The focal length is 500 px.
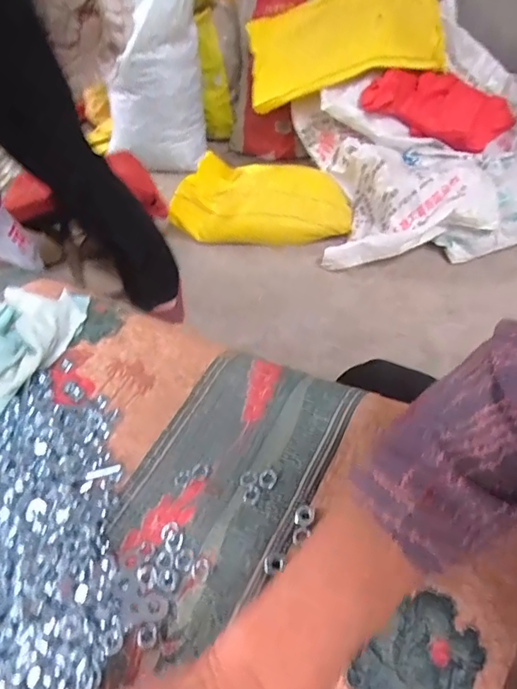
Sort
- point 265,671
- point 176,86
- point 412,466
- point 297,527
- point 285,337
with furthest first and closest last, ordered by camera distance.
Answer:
point 176,86 > point 285,337 > point 297,527 > point 412,466 > point 265,671

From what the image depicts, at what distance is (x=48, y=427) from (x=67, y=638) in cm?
16.4

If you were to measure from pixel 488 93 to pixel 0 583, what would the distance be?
1850 millimetres

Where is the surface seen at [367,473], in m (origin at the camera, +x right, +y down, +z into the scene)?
(0.062, 0.074, 0.285)

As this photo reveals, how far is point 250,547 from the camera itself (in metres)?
0.343

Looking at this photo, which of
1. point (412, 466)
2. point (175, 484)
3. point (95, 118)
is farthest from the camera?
point (95, 118)

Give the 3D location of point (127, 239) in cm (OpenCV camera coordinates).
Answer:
(-29.3, -23.7, 112.2)

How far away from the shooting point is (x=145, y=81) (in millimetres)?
1568

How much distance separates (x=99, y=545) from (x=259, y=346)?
85.5 centimetres

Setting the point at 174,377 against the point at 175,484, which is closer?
the point at 175,484

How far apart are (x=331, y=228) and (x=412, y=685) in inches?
50.34

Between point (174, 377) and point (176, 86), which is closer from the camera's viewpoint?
point (174, 377)

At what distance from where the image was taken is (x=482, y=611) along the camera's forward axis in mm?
316

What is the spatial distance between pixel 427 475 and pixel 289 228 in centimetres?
128.8

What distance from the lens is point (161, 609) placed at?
32.5 centimetres

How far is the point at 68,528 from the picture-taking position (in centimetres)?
35.3

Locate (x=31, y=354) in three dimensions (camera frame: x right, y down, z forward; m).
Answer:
(-0.204, 0.009, 0.450)

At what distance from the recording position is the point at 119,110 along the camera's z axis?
1.655 metres

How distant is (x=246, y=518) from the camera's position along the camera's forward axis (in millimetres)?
359

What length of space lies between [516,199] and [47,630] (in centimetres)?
143.0

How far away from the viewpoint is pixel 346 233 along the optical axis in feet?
4.706

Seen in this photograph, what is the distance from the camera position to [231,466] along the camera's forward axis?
15.35 inches
